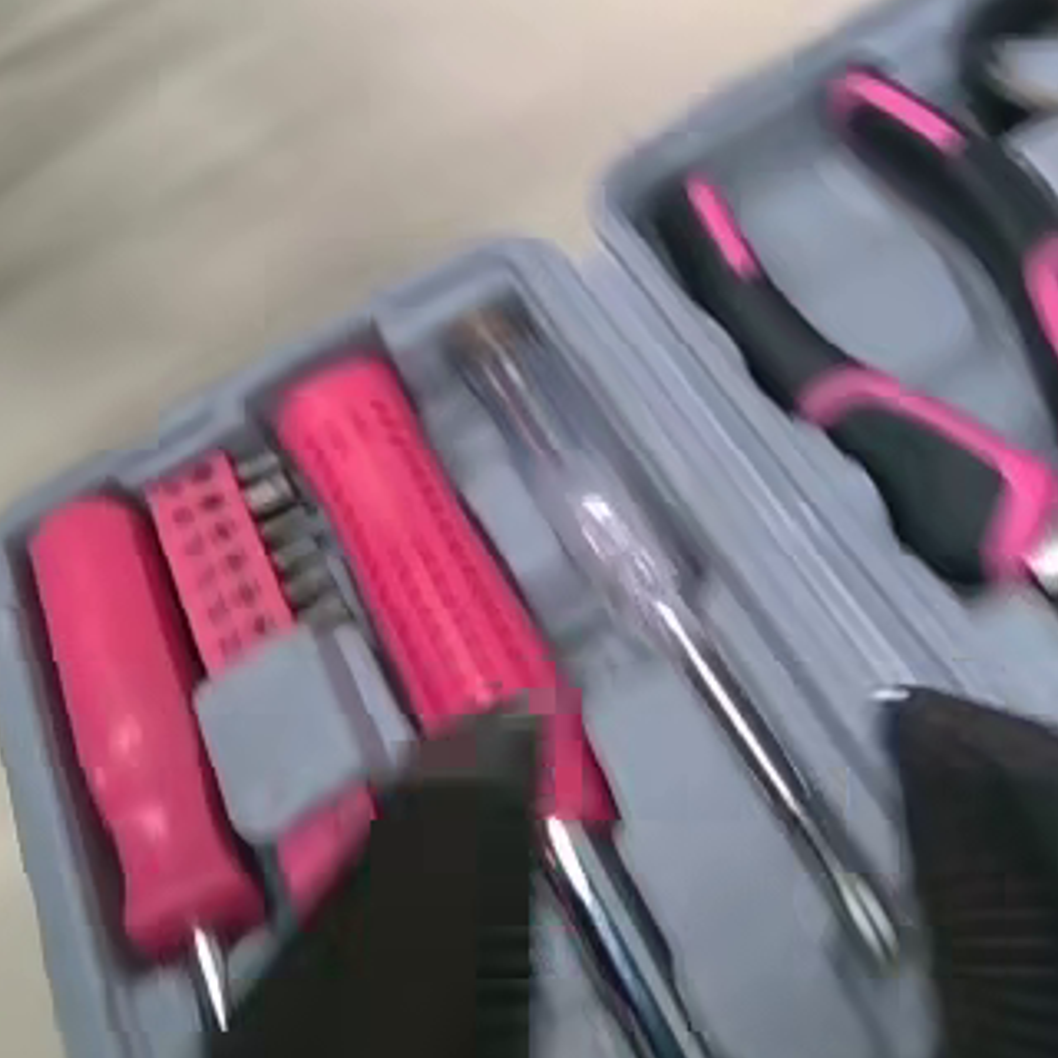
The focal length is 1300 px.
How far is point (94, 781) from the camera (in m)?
0.203
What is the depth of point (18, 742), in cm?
21.1
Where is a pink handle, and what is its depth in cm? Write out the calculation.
Location: (461, 639)
Endpoints: (382, 643), (504, 575)
Size in pixels = √((504 - 382)² + (643 - 575)²) = 140 px
Real size ≈ 2.2 cm
Distance = focal length × real size / size in pixels = 1300 × 2.2 / 140 = 20.4 cm
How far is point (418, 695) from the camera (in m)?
0.196
